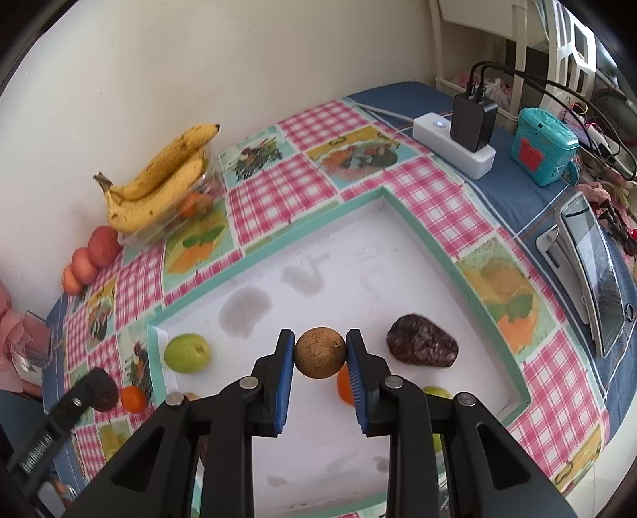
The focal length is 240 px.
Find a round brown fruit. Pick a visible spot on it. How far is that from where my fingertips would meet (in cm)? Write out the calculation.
Where the fingertips would meet: at (319, 341), depth ≈ 12.9 cm
Round brown fruit: at (319, 353), depth ≈ 10.2 cm
Forward = object depth − fingertip depth = 10.2 − 12.9 = -2.7 cm
Right of the fingertips ≈ 0.0 cm
Down from the fingertips ≈ -0.2 cm
Total distance = √(forward² + right² + down²) = √((-2.7)² + 0.0² + (-0.2)²) = 2.7 cm
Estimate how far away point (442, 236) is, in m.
0.215
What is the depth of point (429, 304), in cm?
18.8
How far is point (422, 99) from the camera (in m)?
0.337
